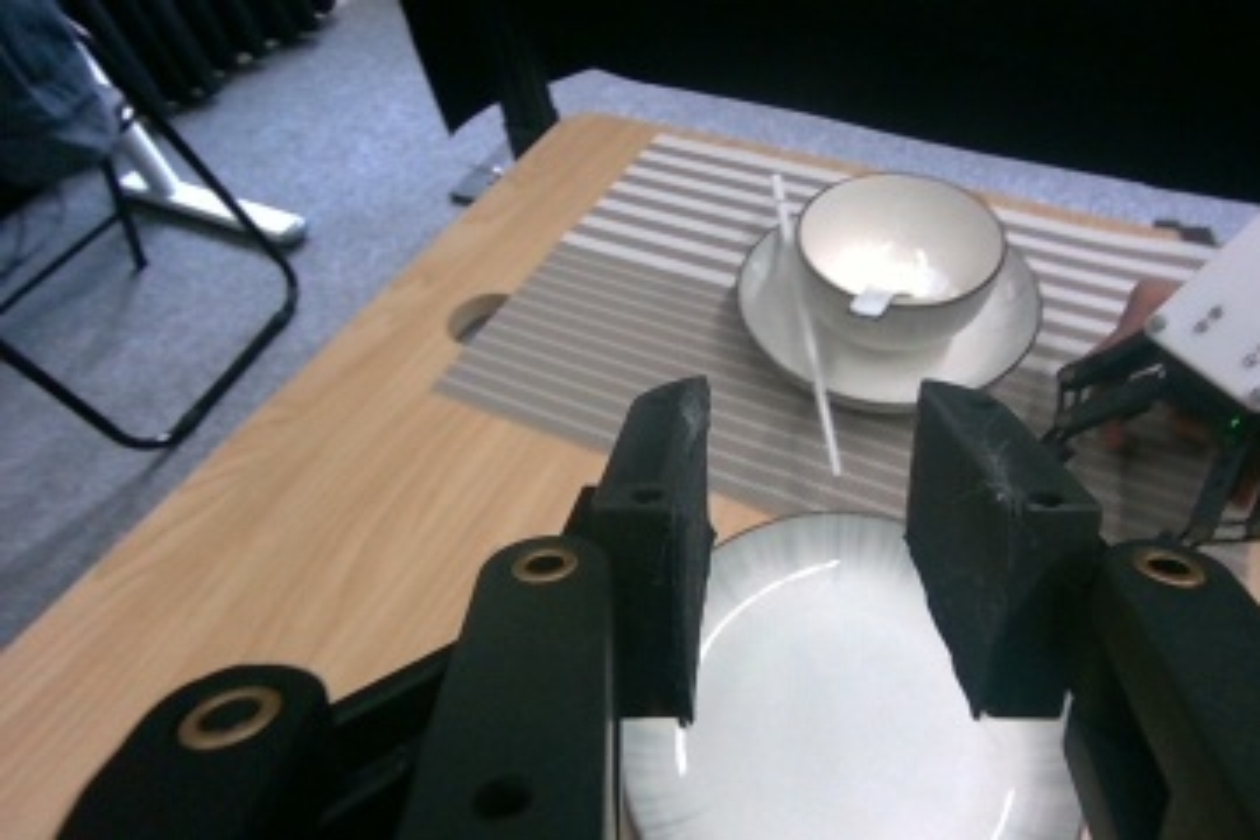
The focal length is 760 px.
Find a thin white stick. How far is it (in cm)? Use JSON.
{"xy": [810, 351], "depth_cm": 41.3}
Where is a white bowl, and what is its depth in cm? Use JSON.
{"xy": [897, 236], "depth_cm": 45.7}
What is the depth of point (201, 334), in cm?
139.7
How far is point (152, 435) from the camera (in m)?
1.254
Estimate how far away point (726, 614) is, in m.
0.340
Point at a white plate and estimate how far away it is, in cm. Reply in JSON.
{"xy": [831, 747], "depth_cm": 31.0}
